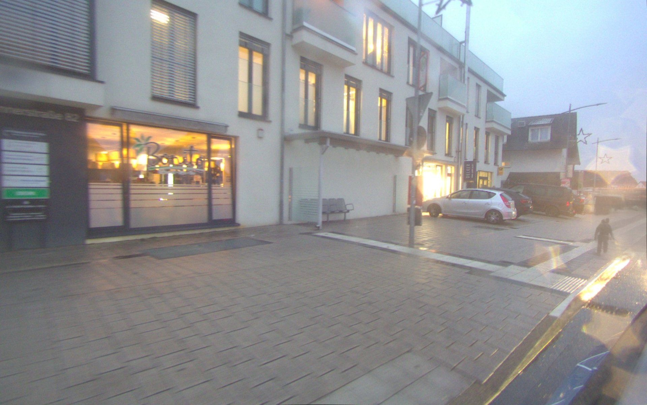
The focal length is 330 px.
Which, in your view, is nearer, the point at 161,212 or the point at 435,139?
the point at 161,212

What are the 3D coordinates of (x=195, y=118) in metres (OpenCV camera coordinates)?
(-3.37, -2.12, 9.16)

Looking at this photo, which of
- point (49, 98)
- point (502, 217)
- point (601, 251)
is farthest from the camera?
point (502, 217)

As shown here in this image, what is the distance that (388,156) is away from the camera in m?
16.2

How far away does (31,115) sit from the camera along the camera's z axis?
6.69 meters

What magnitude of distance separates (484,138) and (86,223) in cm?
2599

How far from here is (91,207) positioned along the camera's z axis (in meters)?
7.71

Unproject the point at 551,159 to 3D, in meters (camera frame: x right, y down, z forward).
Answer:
(25.11, -4.04, 36.10)

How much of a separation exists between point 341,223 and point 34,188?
8457 mm

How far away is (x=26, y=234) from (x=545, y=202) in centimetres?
2531

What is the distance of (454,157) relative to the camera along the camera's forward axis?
71.6 feet

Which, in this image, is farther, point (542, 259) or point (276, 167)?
point (276, 167)

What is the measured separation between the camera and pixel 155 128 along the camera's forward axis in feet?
29.7

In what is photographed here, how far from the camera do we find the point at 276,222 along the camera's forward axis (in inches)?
449

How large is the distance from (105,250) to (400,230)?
8134 mm

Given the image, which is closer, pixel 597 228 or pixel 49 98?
pixel 49 98

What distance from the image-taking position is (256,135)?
418 inches

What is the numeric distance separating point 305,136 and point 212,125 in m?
2.91

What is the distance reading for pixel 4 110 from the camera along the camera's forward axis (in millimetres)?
6416

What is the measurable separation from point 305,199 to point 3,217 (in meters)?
8.04

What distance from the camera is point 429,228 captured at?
1143 centimetres

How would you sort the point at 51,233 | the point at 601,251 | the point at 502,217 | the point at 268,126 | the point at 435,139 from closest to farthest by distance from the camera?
the point at 51,233
the point at 601,251
the point at 268,126
the point at 502,217
the point at 435,139

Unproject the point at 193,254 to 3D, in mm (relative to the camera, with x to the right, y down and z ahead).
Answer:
(-2490, 1061, 6651)
